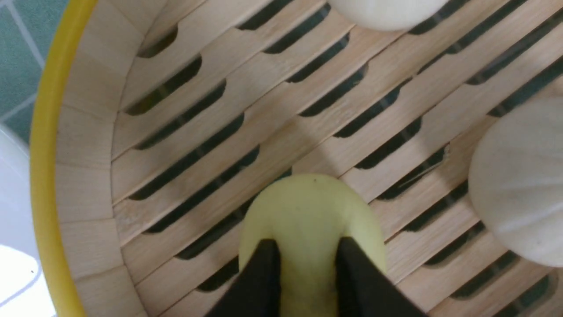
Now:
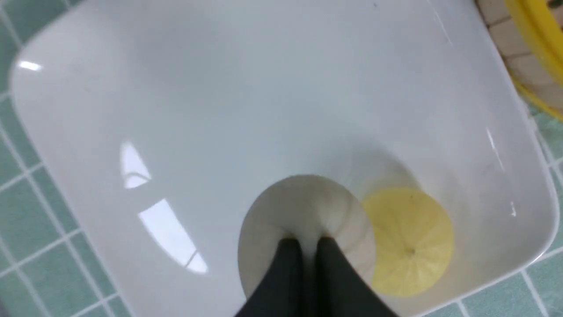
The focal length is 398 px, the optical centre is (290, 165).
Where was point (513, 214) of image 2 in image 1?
out of view
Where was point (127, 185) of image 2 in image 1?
out of view
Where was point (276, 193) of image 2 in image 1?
moved
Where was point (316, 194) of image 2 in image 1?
moved
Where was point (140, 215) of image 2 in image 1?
out of view
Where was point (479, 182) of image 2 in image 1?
out of view
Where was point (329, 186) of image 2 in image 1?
moved
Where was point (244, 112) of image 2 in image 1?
out of view
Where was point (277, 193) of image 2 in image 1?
moved
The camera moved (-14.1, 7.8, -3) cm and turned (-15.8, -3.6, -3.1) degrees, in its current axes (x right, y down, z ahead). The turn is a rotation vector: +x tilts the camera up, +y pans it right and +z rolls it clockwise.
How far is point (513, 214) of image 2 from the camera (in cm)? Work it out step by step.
Match in image 1: out of view, so can't triangulate
Depth ~ 21.1 cm
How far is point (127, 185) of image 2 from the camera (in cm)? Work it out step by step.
Match in image 1: out of view, so can't triangulate
Depth ~ 24.6 cm
